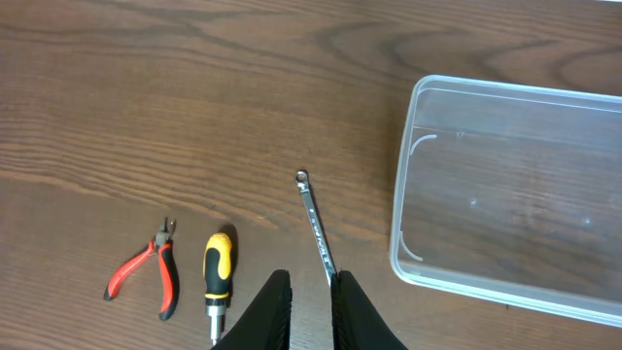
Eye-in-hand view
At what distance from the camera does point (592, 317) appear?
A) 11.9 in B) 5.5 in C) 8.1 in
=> A) 11.9 in
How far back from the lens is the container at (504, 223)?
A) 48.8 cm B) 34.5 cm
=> B) 34.5 cm
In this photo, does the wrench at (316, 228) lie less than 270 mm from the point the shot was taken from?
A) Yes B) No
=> B) No
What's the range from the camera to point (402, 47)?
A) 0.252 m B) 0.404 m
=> B) 0.404 m
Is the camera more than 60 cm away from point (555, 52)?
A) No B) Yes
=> A) No
